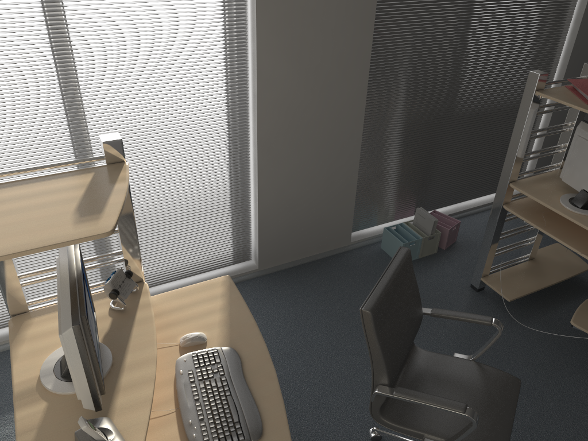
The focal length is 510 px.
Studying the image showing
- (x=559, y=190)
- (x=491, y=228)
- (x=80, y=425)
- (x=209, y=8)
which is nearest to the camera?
(x=80, y=425)

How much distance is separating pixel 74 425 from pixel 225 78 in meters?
2.01

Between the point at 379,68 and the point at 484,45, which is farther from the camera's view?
the point at 484,45

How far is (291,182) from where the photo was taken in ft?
11.4

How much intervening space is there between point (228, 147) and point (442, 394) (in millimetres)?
1885

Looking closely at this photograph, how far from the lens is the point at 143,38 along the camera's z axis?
2.65m

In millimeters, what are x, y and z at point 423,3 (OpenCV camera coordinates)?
(851, -1425, 3347)

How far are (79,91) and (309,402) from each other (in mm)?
2065

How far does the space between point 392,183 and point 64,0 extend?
259cm

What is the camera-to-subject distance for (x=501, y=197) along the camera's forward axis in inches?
128

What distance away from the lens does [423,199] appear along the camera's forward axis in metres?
4.30

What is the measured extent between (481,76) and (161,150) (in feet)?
8.19

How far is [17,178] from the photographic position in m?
2.70

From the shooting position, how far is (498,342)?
324 cm

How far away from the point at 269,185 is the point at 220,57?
0.87 m

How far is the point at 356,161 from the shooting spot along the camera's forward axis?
12.0 feet

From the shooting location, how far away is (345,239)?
400 centimetres

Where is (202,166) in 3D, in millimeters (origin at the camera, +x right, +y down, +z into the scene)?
(-566, -337, 3164)

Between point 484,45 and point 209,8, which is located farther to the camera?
point 484,45

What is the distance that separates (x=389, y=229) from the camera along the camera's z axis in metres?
4.00

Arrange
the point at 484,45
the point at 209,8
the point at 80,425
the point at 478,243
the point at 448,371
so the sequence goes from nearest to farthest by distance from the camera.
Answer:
the point at 80,425 → the point at 448,371 → the point at 209,8 → the point at 484,45 → the point at 478,243

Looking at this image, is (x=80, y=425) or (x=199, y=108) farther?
(x=199, y=108)

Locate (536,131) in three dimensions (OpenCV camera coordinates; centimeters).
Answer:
(147, -54, 309)
